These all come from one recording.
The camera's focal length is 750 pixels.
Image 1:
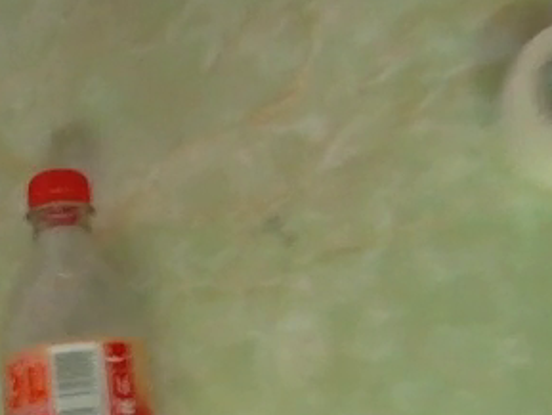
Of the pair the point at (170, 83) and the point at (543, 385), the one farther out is the point at (170, 83).
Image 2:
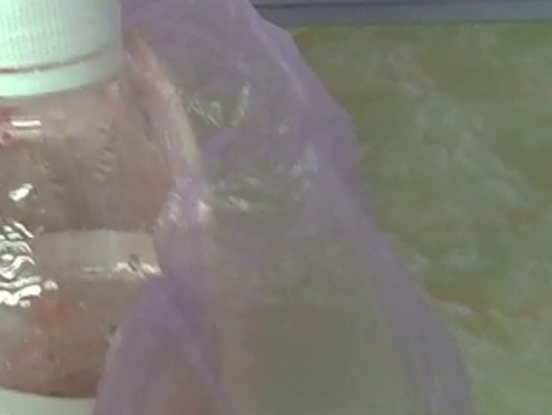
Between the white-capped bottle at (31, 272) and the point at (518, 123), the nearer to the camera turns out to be the white-capped bottle at (31, 272).
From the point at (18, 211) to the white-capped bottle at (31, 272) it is 12 mm.
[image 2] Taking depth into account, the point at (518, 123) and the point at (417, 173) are 70 mm apart.
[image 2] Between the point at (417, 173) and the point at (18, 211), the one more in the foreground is the point at (18, 211).
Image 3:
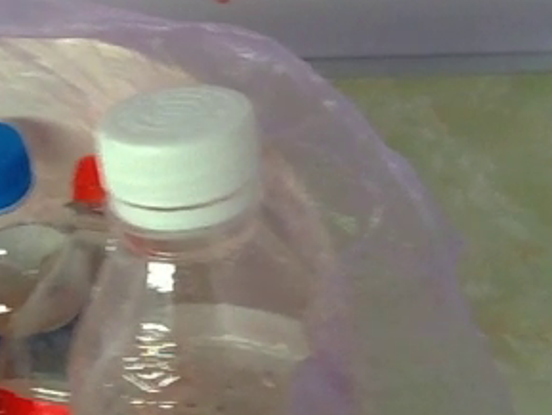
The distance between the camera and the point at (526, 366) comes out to 455 mm.
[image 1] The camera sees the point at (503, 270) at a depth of 343 mm.
